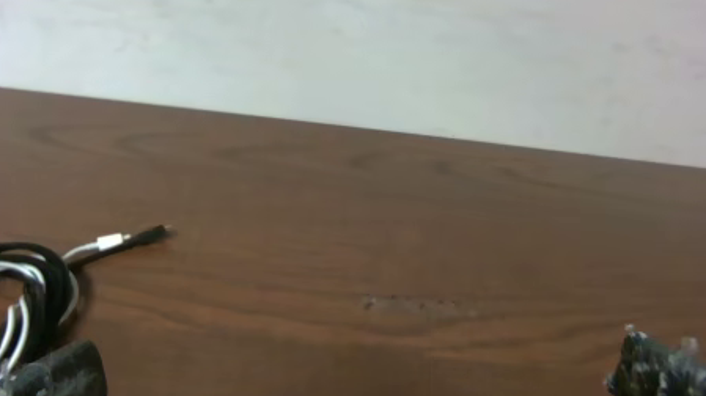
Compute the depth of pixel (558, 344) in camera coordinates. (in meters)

0.341 m

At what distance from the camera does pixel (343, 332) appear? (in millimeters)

331 mm

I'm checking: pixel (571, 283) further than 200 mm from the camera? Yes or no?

yes

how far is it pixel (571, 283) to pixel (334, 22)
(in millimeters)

359 mm

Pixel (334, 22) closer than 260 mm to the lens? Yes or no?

no

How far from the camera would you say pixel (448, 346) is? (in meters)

0.330 m

